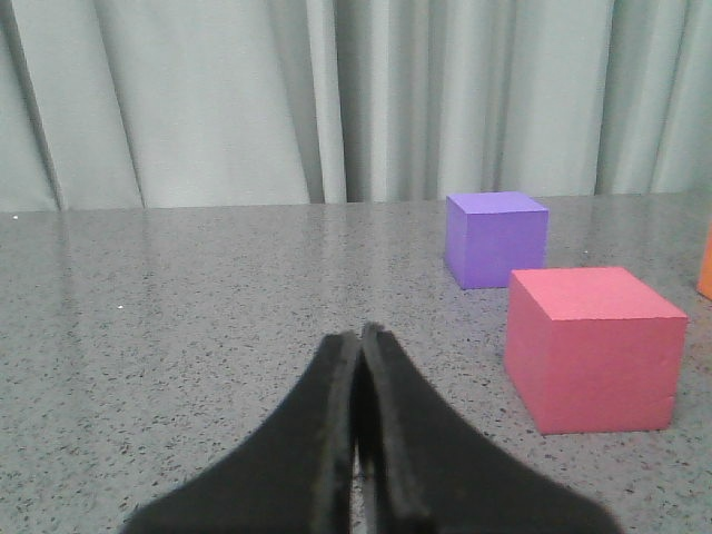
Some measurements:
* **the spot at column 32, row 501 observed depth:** 0.22 m
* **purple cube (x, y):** column 494, row 238
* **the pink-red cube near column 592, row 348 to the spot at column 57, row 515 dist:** 0.23 m
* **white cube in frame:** no
